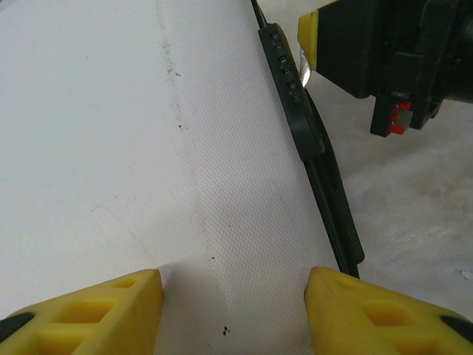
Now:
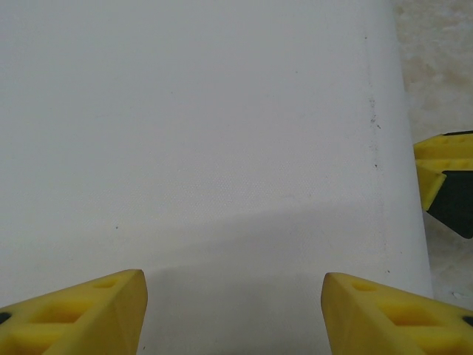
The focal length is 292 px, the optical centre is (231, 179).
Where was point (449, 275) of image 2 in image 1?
[453, 249]
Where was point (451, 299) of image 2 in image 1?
[458, 280]
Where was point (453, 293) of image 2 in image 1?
[460, 272]
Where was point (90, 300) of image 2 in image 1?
on the gripper
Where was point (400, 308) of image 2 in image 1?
on the gripper
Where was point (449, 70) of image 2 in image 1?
out of view
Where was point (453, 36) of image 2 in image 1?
out of view
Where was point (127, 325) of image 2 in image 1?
on the gripper
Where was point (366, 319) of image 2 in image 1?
on the gripper
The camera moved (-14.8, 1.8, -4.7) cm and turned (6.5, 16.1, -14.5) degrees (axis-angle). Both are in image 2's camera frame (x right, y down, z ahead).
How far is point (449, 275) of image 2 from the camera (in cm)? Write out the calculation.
In image 1: (453, 249)
Lens distortion: small
Without the rotation = (453, 249) rotated by (-6.5, -16.1, 14.5) degrees = (326, 311)
Parallax in x = 326 - 449 = -123 px
Pixels from centre = 326 - 231 = 95 px
Depth = (focal length * move right - pixels from centre * move ahead) / parallax = (292 * (-14.8) - 95 * (-4.7)) / (-123) = (-4321.6 - (-446.5)) / (-123) = -3875.1 / (-123) = 31.5 cm
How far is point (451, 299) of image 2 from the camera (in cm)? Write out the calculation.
In image 1: (458, 280)
Lens distortion: small
Without the rotation = (458, 280) rotated by (-6.5, -16.1, 14.5) degrees = (325, 341)
Parallax in x = 325 - 451 = -126 px
Pixels from centre = 325 - 231 = 94 px
Depth = (focal length * move right - pixels from centre * move ahead) / parallax = (292 * (-14.8) - 94 * (-4.7)) / (-126) = (-4321.6 - (-441.8)) / (-126) = -3879.8 / (-126) = 30.8 cm
